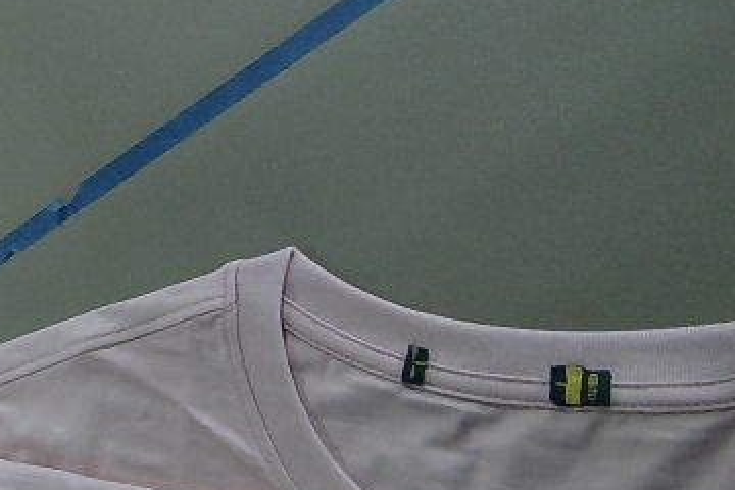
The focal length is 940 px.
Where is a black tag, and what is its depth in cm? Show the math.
Pixel: (576, 384)
Edge pixels: (550, 385), (609, 385)
Apparent span = 609 - 550 = 59 px
Real span ≈ 1.7 cm
Depth = focal length * real span / apparent span = 940 * 1.7 / 59 = 27.1 cm
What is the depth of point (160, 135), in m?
0.362
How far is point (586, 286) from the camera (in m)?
0.294
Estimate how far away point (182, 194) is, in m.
0.354
